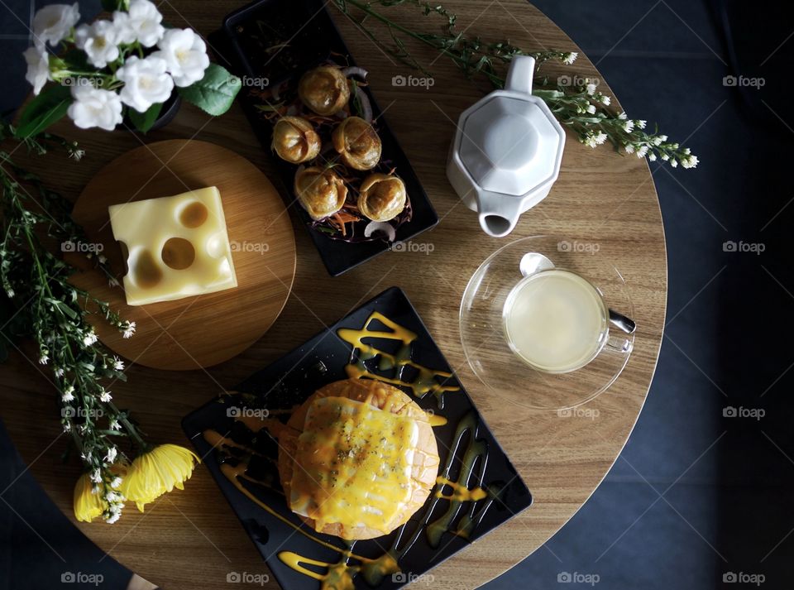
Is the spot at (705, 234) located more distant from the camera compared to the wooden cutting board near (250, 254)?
yes
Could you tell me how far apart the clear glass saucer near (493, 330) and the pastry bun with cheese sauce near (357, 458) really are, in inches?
6.1 in
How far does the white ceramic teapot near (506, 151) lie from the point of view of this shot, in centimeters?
79.9 cm
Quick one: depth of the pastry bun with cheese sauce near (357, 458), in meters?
0.814 m
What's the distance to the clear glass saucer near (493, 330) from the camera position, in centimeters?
86.6 cm
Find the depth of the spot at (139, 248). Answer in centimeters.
83.6 cm
